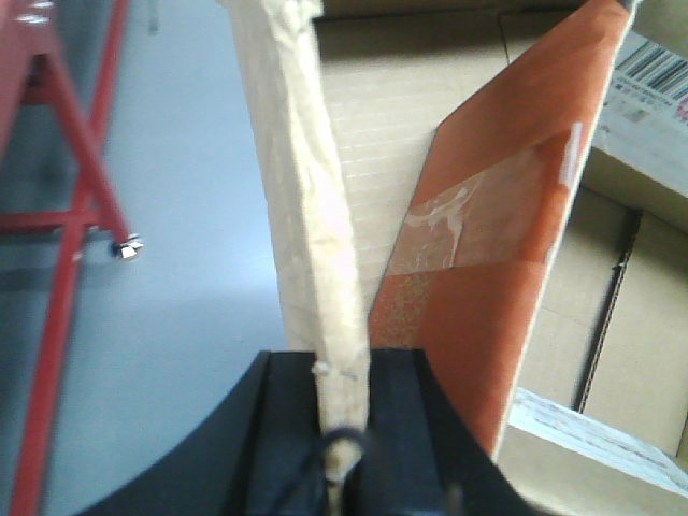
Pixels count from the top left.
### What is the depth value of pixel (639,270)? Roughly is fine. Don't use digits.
Thirty-two centimetres

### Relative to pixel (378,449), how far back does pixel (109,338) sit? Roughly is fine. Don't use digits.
Ninety-six centimetres

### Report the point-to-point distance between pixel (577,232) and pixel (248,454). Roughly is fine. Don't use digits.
Twenty-nine centimetres

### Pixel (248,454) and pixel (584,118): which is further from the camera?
Pixel (584,118)

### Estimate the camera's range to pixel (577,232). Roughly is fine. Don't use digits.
Thirty-two centimetres

